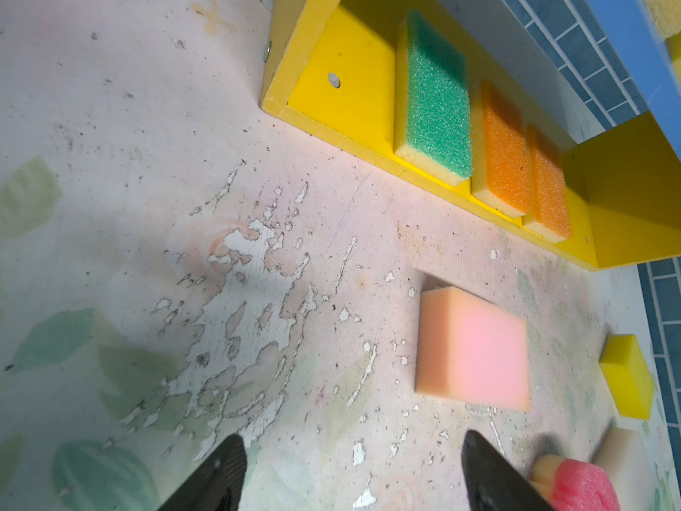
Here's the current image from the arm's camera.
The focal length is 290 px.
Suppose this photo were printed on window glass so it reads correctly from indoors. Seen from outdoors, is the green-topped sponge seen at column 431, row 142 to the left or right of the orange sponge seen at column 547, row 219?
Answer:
Right.
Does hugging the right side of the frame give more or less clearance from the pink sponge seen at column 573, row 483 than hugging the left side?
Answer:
Less.
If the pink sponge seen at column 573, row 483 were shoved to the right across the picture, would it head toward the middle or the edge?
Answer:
The edge.
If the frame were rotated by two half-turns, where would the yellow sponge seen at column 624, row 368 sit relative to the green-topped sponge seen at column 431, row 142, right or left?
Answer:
Right.
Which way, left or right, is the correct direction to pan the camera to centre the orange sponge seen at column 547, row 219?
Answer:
Right.
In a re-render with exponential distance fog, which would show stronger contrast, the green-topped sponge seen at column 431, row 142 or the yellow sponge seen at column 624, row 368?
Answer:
The green-topped sponge.
